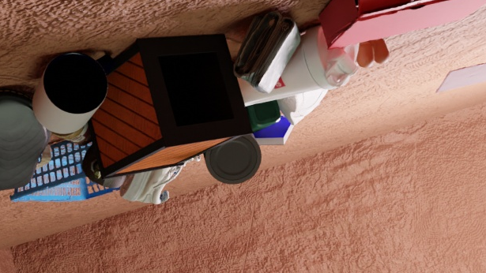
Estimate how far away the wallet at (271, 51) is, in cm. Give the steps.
Edge pixels: (288, 17), (250, 85)
True size across the line of sight ≈ 10.5 cm
Size in the image = √((288 − 250)² + (85 − 17)²) = 78 px
Focal length ≈ 730 px
Distance = focal length × true size / size in the image = 730 × 10.5 / 78 = 98.3 cm
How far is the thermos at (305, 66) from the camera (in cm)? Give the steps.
Edge pixels: (238, 79), (356, 56)
True size across the line of sight ≈ 18.0 cm
Size in the image = √((356 − 238)² + (79 − 56)²) = 120 px
Distance = focal length × true size / size in the image = 730 × 18.0 / 120 = 109.5 cm
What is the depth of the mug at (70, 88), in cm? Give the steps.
Edge pixels: (67, 52), (67, 135)
True size across the line of sight ≈ 10.4 cm
Size in the image = 135 − 52 = 83 px
Distance = focal length × true size / size in the image = 730 × 10.4 / 83 = 91.5 cm
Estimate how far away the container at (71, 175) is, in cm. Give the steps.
Edge pixels: (14, 190), (118, 189)
True size across the line of sight ≈ 21.8 cm
Size in the image = √((118 − 14)² + (190 − 189)²) = 104 px
Distance = focal length × true size / size in the image = 730 × 21.8 / 104 = 153.0 cm
